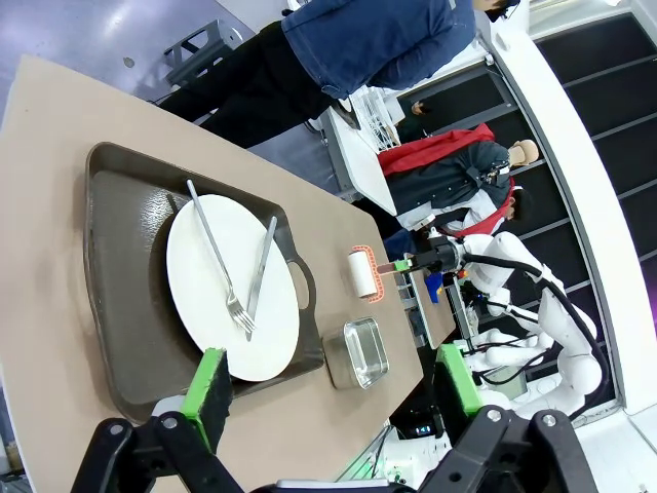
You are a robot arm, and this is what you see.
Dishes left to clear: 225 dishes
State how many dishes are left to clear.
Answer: There are 225 dishes left to clear.
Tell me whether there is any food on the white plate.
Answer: No, the plate holds only cutlery.
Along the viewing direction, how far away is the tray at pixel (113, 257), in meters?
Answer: The z-distance from the camera to the tray at pixel (113, 257) is 0.34 m.
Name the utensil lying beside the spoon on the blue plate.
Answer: The plate is white, and it holds a fork and a knife, not a spoon.
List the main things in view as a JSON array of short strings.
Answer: ["dark tray", "white plate", "fork", "knife", "metal container", "white cylinder in an orange holder", "table", "black gripper with green fingertips", "white robot arms", "people", "stool"]
